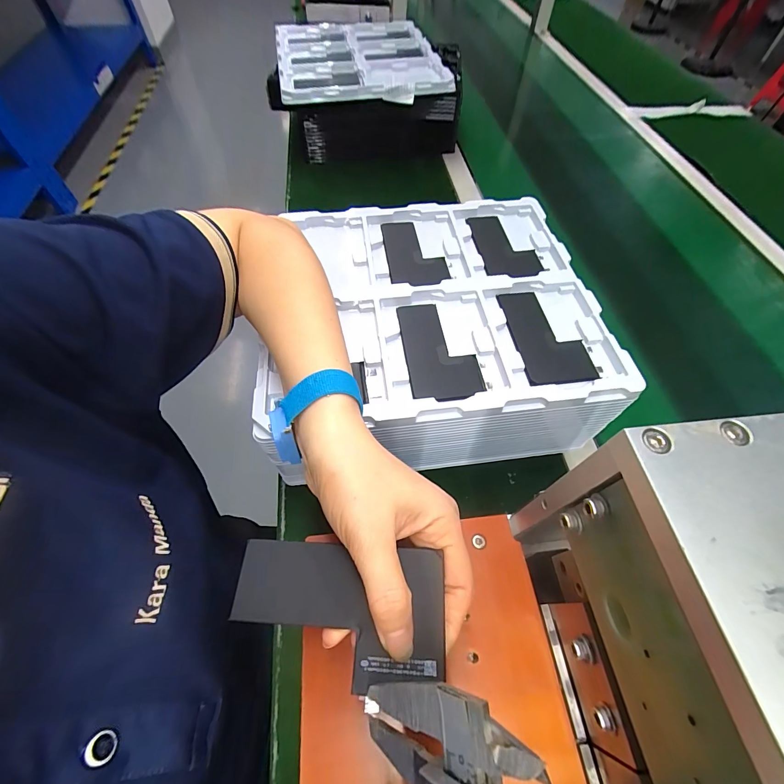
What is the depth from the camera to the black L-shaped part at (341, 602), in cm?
18.1
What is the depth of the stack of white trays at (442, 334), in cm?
39.5
